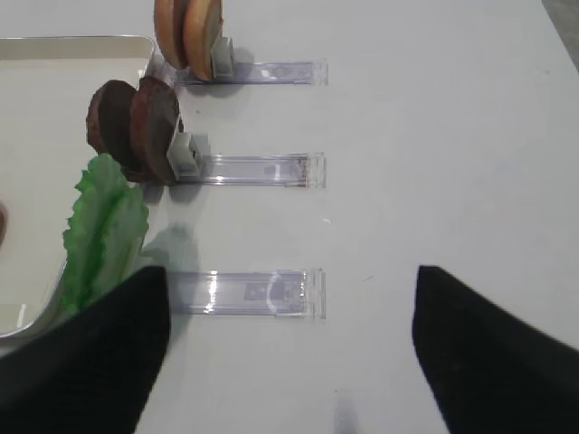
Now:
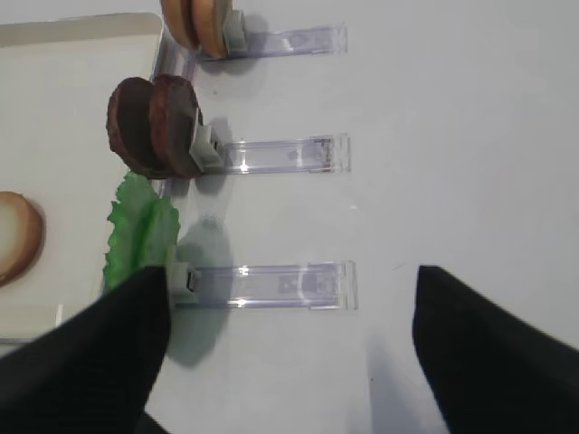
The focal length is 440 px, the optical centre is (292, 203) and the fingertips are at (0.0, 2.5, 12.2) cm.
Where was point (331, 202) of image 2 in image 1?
[305, 215]
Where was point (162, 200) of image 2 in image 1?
[132, 190]
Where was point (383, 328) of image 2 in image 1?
[352, 338]
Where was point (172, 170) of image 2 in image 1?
[147, 168]
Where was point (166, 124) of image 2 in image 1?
[147, 119]
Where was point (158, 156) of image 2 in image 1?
[135, 152]
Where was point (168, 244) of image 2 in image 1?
[134, 237]
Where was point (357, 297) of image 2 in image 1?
[325, 306]
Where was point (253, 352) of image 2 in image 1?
[214, 359]
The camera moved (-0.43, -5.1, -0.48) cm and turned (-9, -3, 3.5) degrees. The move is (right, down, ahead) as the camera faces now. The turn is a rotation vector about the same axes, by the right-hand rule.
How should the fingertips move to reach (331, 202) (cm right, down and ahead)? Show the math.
Match in image 1: (305, 215)
Lens distortion: small
With the camera's turn undone = (305, 215) rotated by (9, 3, -3.5) degrees = (327, 144)
Parallax in y = 144 - 202 = -58 px
Pixels from centre = 144 - 203 = -59 px
Depth = (focal length × move down - pixels from centre × move ahead) / parallax = (440 × (-5.1) - (-59) × (-0.48)) / (-58) = (-2244 - 28.32) / (-58) = -2272.32 / (-58) = 39.2 cm
Right of the camera = (x - centre x) × depth / focal length = (331 - 292) × 39.2 / 440 = 3.5 cm
Down from the camera = (y - centre y) × depth / focal length = (202 - 203) × 39.2 / 440 = -0.1 cm
Offset = (right, down, depth) - fingertips = (3.5, -0.1, 39.2) - (0.0, 2.5, 12.2) = (3.5, -2.6, 27.0) cm
If I closed now, would that point be between the fingertips? no
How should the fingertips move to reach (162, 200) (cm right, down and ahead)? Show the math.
Match in image 1: (132, 190)
Lens distortion: small
With the camera's turn undone = (132, 190) rotated by (9, 3, -3.5) degrees = (153, 130)
Parallax in y = 130 - 200 = -70 px
Pixels from centre = 130 - 203 = -73 px
Depth = (focal length × move down - pixels from centre × move ahead) / parallax = (440 × (-5.1) - (-73) × (-0.48)) / (-70) = (-2244 - 35.04) / (-70) = -2279.04 / (-70) = 32.6 cm
Right of the camera = (x - centre x) × depth / focal length = (162 - 292) × 32.6 / 440 = -9.6 cm
Down from the camera = (y - centre y) × depth / focal length = (200 - 203) × 32.6 / 440 = -0.2 cm
Offset = (right, down, depth) - fingertips = (-9.6, -0.2, 32.6) - (0.0, 2.5, 12.2) = (-9.6, -2.7, 20.4) cm
If I closed now, would that point be between the fingertips? no
